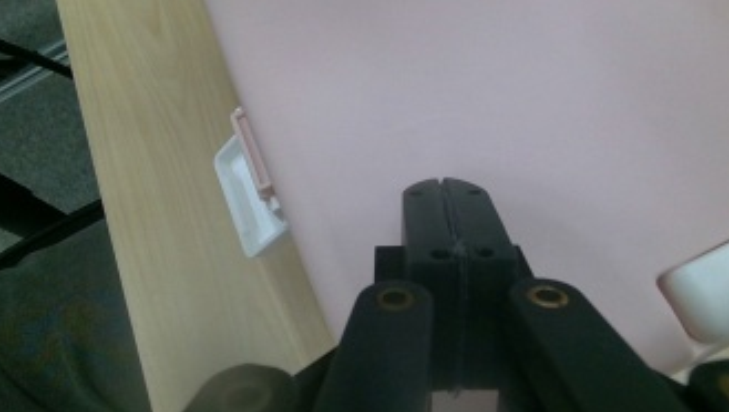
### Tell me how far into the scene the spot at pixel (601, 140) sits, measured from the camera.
0.126m.

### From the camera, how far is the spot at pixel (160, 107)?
0.339m.

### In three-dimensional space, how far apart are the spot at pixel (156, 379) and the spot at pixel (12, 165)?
1.165m.

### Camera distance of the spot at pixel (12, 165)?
1.185m.

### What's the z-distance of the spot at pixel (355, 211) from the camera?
0.130m.

